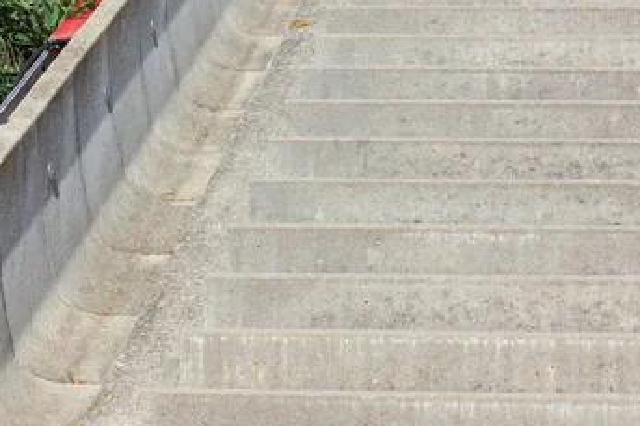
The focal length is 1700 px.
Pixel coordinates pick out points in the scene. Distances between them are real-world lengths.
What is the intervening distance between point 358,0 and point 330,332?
11.5 feet

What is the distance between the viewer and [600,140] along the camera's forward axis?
6843 millimetres

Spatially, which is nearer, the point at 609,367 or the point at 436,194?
the point at 609,367

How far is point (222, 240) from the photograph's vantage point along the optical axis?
693 centimetres

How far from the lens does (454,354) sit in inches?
217

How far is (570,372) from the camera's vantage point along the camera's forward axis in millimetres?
5473

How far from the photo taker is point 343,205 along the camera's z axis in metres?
6.64

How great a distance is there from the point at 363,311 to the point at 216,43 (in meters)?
3.33

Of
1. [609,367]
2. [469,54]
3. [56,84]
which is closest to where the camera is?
[609,367]

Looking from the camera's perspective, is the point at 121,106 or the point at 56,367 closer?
the point at 56,367

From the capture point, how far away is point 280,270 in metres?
6.33

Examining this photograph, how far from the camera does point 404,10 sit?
832cm

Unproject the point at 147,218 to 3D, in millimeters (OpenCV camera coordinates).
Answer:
(-740, 24, 7304)

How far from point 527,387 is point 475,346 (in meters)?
0.21

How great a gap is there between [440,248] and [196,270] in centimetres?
107

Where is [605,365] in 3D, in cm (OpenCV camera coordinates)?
(92, 49, 545)

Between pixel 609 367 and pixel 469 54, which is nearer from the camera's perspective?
pixel 609 367

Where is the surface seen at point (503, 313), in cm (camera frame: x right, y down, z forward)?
(63, 35, 586)

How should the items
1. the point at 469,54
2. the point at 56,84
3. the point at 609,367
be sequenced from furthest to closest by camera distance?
1. the point at 469,54
2. the point at 56,84
3. the point at 609,367

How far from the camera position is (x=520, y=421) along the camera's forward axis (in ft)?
16.9

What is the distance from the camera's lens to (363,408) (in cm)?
524

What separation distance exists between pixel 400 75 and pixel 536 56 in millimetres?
741

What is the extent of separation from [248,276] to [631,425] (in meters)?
1.53
